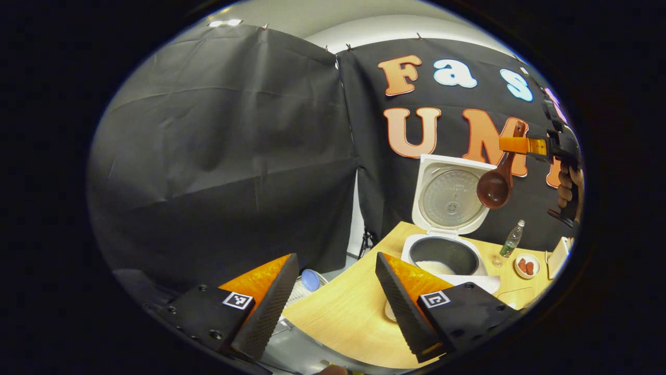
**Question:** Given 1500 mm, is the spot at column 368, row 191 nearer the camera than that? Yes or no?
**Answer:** yes

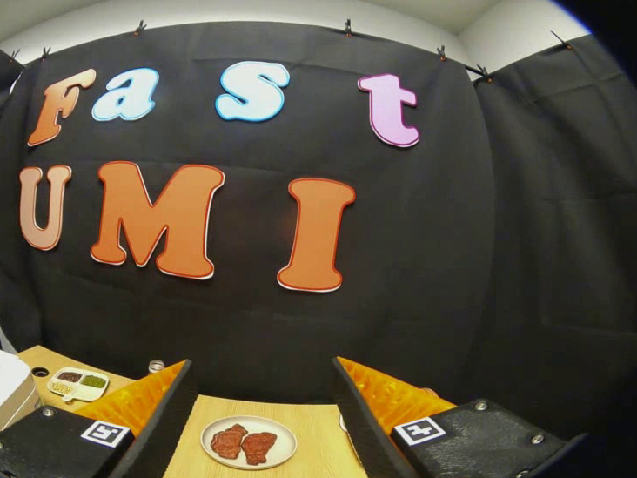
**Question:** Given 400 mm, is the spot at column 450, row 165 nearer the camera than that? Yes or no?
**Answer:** no

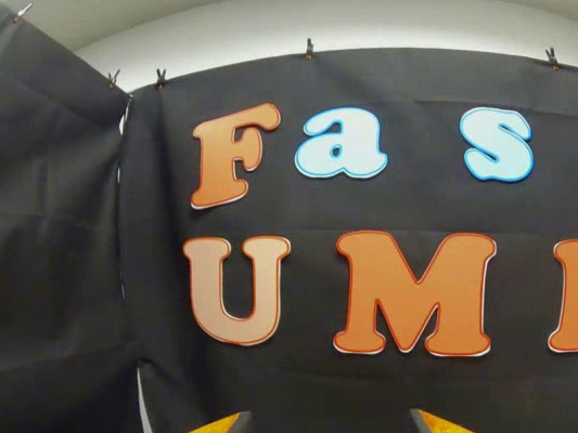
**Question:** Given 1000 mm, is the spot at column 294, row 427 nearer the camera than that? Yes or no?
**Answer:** yes

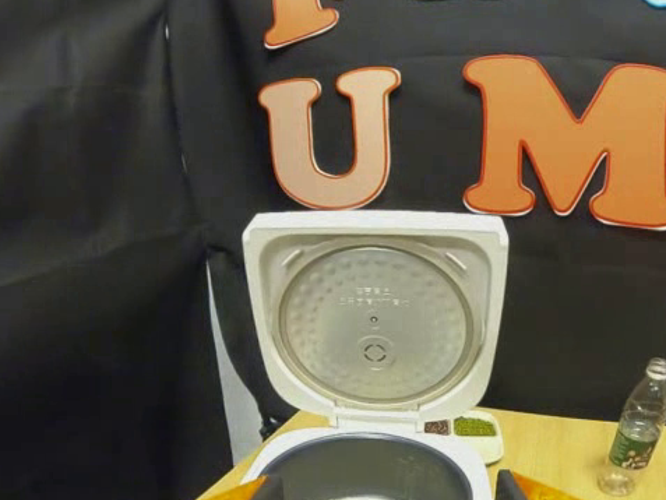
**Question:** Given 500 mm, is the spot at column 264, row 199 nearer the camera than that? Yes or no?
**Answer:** no

